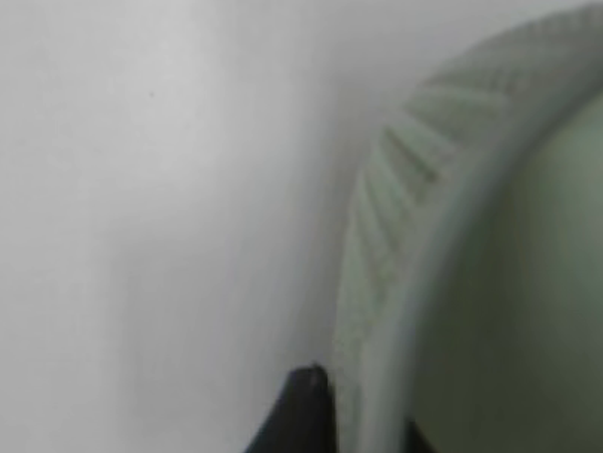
**Question:** Tell me how far it is between pixel (484, 331) and the basket wall at (434, 195).
Options: 0.7 inches | 1.4 inches
**Answer:** 1.4 inches

**Question:** Estimate how far from the lens the basket wall at (434, 195) is.
Options: 11.0 inches | 4.2 inches | 6.8 inches | 18.0 inches
**Answer:** 6.8 inches

**Question:** Tell me the distance from the camera to pixel (107, 58).
Options: 3.6 inches | 7.3 inches
**Answer:** 7.3 inches

**Question:** Work out how far pixel (215, 23) is from pixel (174, 23).
**Answer:** 0.4 inches.

**Question:** How far do you reckon pixel (237, 58) is from pixel (384, 21)?
Options: 0.7 inches | 3.3 inches | 1.5 inches
**Answer:** 1.5 inches

**Question:** From where this photo was taken, how far away is pixel (384, 21)?
Options: 3.7 inches | 7.2 inches
**Answer:** 7.2 inches

**Question:** Estimate the camera's range to pixel (215, 23).
Options: 3.8 inches | 2.0 inches | 7.2 inches
**Answer:** 7.2 inches

